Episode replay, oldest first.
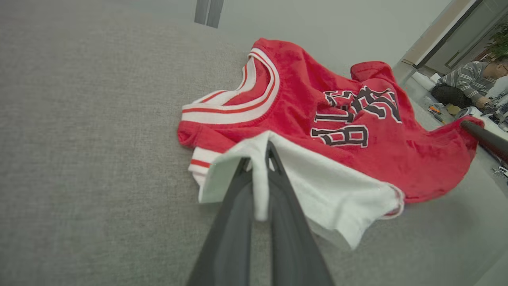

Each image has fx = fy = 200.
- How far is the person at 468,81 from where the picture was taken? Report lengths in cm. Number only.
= 192.3
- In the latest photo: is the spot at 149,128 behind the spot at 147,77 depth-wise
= no
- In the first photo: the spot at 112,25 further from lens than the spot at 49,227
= yes
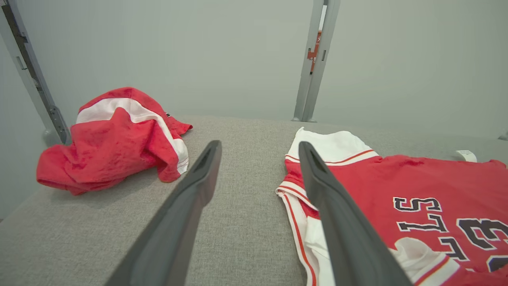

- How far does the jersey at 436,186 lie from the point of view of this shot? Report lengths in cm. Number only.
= 27.4
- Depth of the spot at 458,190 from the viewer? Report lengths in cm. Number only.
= 26.7
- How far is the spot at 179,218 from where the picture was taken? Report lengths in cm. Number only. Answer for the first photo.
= 12.4
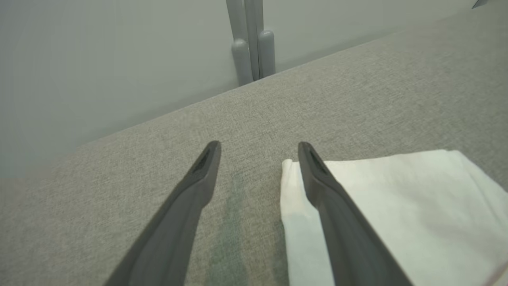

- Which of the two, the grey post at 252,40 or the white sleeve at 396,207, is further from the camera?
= grey post
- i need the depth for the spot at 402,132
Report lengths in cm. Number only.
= 14.1
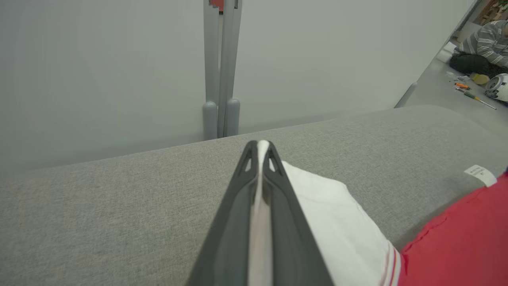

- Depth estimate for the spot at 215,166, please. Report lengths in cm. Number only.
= 22.9
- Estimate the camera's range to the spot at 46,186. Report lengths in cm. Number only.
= 18.5
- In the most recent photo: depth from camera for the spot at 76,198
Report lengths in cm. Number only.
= 17.8
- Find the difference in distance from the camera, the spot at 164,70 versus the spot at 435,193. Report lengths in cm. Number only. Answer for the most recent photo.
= 18.9
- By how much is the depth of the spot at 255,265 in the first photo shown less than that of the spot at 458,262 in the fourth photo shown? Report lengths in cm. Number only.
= 5.4
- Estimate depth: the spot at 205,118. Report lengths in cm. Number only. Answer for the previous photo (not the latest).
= 17.5
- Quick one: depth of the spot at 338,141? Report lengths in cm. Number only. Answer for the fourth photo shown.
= 30.0
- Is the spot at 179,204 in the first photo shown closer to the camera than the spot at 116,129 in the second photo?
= yes
